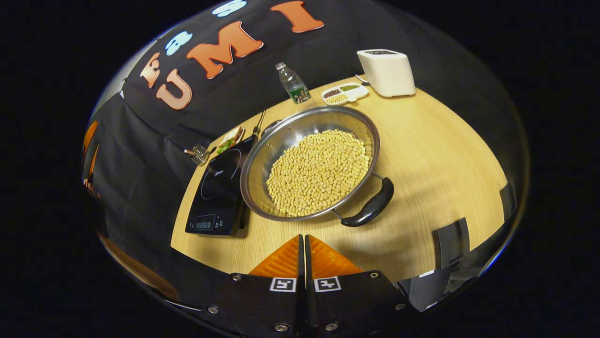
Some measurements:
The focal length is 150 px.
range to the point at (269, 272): 3.0 in
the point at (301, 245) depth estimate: 4.7 in
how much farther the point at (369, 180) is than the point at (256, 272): 6.7 in
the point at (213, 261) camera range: 11.6 in
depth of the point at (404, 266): 5.1 in
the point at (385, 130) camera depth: 11.6 in
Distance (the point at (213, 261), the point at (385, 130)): 23.2 in
